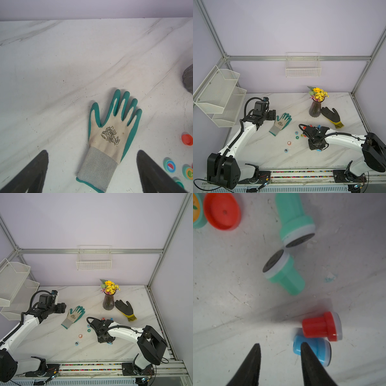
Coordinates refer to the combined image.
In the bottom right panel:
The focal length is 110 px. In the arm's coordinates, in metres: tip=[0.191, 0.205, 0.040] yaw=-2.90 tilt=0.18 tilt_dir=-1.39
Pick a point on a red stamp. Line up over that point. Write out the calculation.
Red stamp: at (321, 326)
Spot straight below the gripper: (280, 327)
Error right in the image ≈ 0.039 m
Error up in the image ≈ 0.012 m
Image right, in the arm's axes = (cos(yaw), sin(yaw)) = (cos(-2.90), sin(-2.90)) = (-0.971, -0.239)
Image up, in the arm's axes = (-sin(yaw), cos(yaw)) = (0.239, -0.971)
Move = error right × image right + error up × image up = 0.039 × (-0.971, -0.239) + 0.012 × (0.239, -0.971) = (-0.035, -0.021) m
Target = tip + move = (0.191, 0.205) + (-0.035, -0.021) = (0.156, 0.184) m
Length of the move = √((-0.035)² + (-0.021)²) = 0.041 m
Lined up to begin with (within 0.02 m)? 0.041 ≥ 0.02, so no
